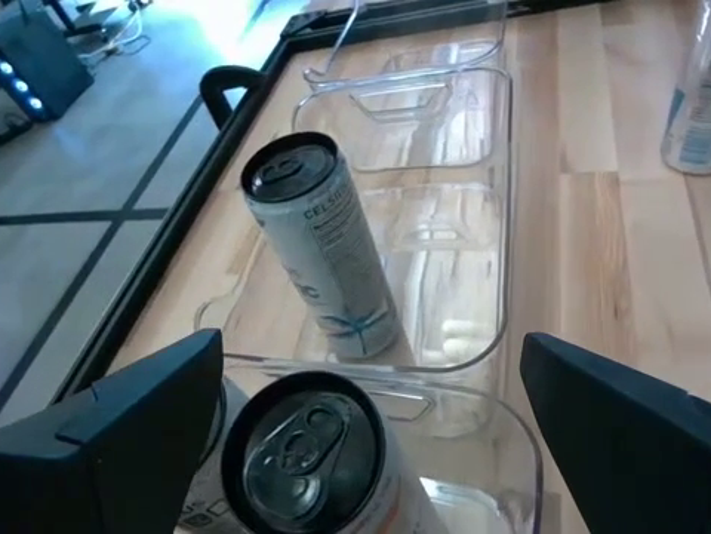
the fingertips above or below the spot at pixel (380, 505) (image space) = above
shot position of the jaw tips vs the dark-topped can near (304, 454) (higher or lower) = higher
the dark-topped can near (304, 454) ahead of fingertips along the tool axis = 2.7 centimeters
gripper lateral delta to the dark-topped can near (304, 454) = 1.9 centimeters to the left
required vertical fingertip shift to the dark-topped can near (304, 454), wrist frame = 5.1 centimeters down
